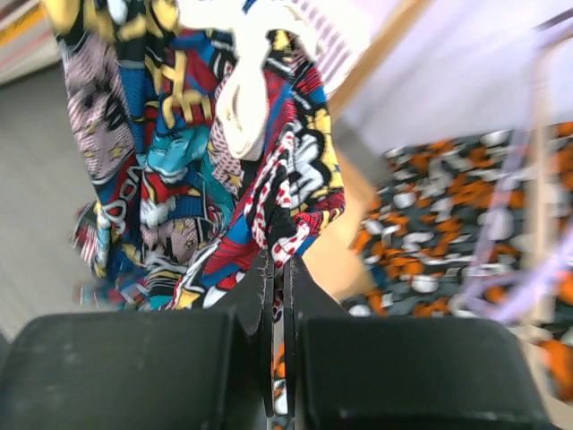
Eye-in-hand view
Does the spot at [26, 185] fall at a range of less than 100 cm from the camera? yep
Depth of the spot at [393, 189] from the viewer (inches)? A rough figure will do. 27 in
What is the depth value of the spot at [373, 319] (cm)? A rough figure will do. 3 cm
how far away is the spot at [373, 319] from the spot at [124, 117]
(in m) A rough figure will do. 0.28 m
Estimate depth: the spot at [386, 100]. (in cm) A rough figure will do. 70 cm
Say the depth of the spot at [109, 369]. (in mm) 31 mm
